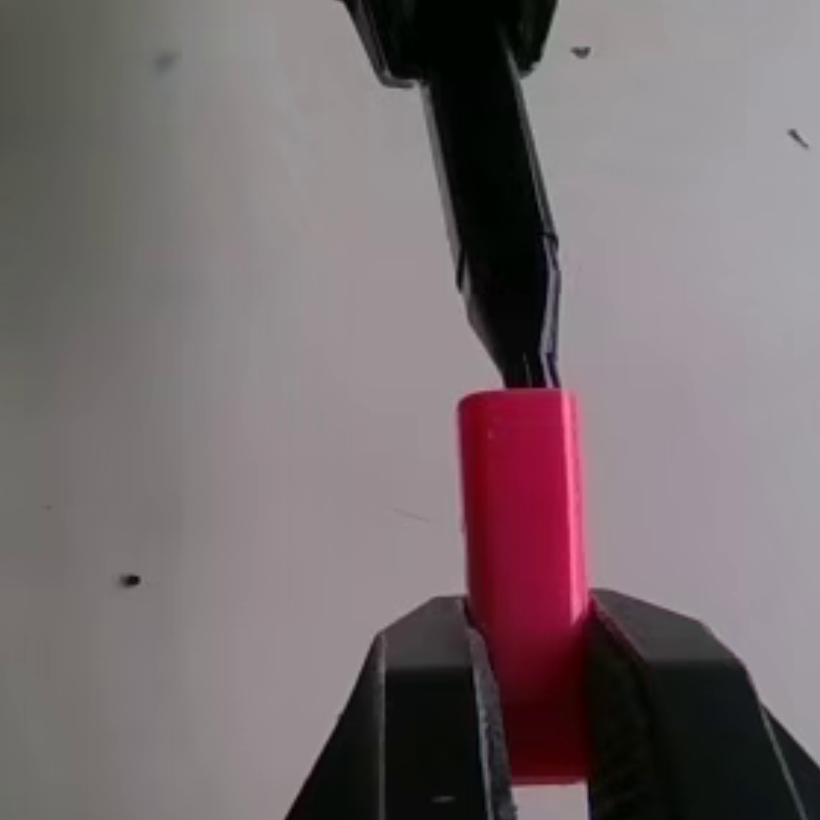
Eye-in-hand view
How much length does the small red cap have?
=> 3.3 cm.
